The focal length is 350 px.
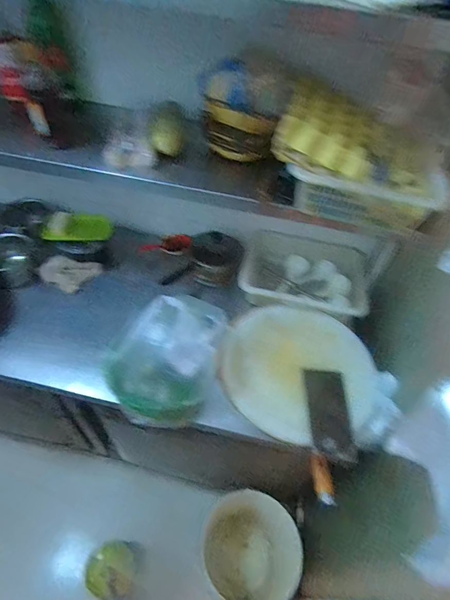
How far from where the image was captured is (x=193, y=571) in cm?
127.7

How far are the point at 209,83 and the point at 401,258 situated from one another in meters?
0.649

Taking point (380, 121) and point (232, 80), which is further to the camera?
point (380, 121)

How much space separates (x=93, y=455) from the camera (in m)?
1.350

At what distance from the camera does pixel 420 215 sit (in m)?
0.618

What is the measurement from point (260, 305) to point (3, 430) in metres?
1.260

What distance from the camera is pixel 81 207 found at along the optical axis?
5.308 feet

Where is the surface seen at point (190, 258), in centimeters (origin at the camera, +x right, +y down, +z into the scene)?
(-10.6, -12.8, 106.5)

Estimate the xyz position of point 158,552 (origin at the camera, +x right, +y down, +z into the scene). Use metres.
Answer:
(-0.247, 0.945, 1.306)

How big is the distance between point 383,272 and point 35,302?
98.2cm

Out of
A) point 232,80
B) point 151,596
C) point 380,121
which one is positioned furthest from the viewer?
point 151,596

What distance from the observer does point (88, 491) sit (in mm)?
1432

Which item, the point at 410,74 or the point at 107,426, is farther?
the point at 107,426

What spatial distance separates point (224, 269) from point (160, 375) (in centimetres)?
39.3

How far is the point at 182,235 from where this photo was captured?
1.179 m

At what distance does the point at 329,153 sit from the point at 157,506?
4.540 feet

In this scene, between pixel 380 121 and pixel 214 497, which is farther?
pixel 214 497

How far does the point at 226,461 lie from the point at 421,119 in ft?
4.271

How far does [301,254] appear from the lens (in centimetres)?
115.2

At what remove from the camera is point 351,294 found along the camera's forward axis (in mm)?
1027

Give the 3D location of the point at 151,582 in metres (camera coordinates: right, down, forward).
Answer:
(-0.267, 1.027, 1.270)

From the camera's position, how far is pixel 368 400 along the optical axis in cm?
82.1

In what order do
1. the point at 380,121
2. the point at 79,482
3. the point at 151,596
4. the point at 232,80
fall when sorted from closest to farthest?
the point at 232,80
the point at 380,121
the point at 151,596
the point at 79,482
